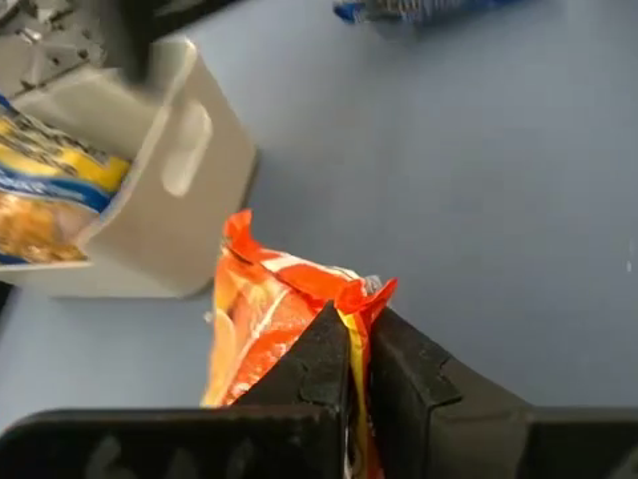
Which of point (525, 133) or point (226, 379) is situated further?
point (525, 133)

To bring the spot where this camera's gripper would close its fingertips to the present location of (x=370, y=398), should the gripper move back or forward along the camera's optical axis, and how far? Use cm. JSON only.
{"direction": "back", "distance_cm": 2.3}

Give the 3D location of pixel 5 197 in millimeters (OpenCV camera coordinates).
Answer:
(-204, -27, 276)

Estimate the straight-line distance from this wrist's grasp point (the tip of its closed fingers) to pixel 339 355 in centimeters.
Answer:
3.6

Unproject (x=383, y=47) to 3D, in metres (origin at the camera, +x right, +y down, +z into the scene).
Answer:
(0.044, -0.132, 0.297)

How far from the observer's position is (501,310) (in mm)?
174

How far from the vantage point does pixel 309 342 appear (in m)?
0.08

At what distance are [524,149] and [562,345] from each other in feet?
0.32

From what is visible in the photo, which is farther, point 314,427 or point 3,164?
point 3,164

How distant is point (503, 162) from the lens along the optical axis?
20.9cm

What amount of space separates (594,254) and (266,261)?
130 mm

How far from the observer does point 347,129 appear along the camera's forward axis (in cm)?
27.0

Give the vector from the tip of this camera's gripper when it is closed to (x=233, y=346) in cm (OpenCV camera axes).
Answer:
(-3.6, 1.3, 2.2)

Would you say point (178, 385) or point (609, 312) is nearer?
point (609, 312)

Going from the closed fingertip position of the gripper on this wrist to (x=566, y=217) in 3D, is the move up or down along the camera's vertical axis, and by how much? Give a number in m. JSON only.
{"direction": "up", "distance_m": 0.029}

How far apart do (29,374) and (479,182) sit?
307 millimetres

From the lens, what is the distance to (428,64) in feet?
0.88

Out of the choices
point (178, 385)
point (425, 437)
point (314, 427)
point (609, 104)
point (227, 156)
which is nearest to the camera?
point (314, 427)

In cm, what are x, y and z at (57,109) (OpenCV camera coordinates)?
(-19.7, -9.8, 32.2)

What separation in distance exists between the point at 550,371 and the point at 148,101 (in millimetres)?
296

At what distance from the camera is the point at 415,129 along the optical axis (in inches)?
9.64

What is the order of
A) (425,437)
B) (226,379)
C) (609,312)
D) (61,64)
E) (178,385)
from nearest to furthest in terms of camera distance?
(425,437) < (226,379) < (609,312) < (178,385) < (61,64)

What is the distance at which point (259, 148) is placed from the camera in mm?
300

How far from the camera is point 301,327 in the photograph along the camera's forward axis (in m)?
0.12

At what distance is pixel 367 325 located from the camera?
0.295 feet

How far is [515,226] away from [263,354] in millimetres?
129

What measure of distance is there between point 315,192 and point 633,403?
17.5cm
